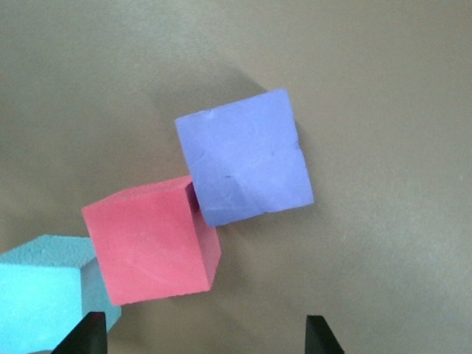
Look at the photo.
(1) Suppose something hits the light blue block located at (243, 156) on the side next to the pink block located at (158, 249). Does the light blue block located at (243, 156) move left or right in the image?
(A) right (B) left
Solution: A
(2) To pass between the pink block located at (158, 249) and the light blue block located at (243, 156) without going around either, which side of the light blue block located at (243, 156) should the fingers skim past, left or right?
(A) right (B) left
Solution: B
